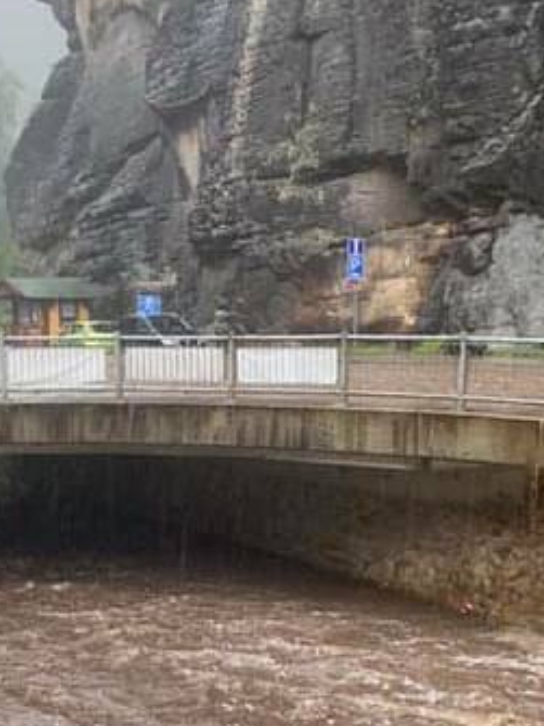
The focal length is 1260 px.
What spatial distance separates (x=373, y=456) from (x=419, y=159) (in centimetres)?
1459

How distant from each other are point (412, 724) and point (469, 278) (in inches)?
732

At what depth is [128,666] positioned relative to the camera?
13.4m

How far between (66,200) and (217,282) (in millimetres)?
11385

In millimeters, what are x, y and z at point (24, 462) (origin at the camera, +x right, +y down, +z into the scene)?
(-4957, 1991, 24937)

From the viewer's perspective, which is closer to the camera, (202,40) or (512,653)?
(512,653)

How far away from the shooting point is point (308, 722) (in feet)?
37.9

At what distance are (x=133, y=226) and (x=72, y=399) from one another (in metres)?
22.9

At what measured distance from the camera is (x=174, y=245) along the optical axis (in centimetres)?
3804

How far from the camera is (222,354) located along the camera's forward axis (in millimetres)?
17763

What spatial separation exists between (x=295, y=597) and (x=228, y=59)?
21567mm

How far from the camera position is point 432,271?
30258 mm

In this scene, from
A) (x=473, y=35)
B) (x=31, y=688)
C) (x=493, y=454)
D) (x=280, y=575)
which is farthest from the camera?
(x=473, y=35)

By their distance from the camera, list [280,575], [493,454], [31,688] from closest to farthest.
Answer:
[31,688]
[493,454]
[280,575]

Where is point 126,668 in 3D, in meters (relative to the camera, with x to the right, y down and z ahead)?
(-1.57, 3.30, 13.27)

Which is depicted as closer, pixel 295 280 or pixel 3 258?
pixel 295 280

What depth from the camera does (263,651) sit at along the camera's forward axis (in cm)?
1409

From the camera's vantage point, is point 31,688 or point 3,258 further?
point 3,258

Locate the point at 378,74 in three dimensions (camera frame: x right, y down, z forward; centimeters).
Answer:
(245, -669, 3103)

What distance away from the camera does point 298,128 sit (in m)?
32.6

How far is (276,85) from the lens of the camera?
33388 mm

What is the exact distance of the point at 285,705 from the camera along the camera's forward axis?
39.5 ft

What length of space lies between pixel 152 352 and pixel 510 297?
483 inches
